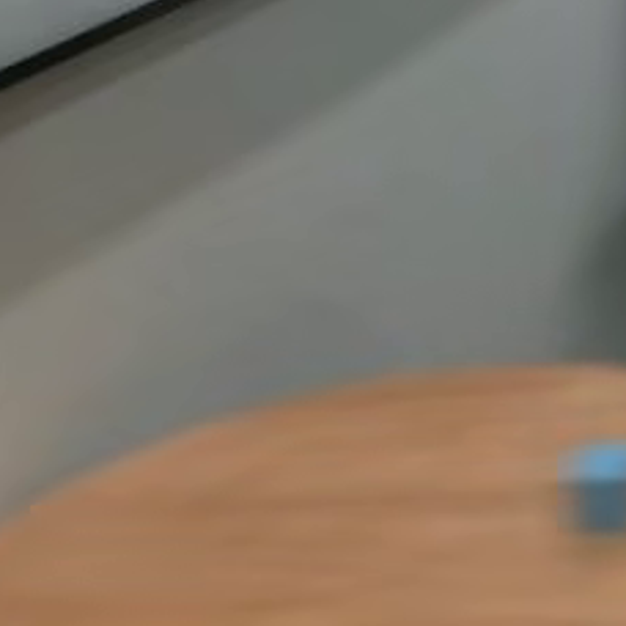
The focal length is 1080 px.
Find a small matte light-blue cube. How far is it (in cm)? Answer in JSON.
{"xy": [610, 476], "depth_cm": 48.1}
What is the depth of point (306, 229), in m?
0.897
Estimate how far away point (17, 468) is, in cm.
70.4
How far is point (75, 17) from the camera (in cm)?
66.7
